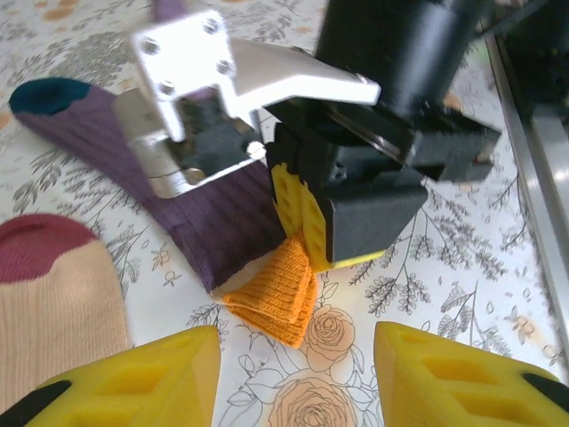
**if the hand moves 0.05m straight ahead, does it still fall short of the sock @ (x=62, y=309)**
yes

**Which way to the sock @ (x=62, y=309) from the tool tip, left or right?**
I'd say left.

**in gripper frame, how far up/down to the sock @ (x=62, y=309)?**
The gripper should go 0.053m down.

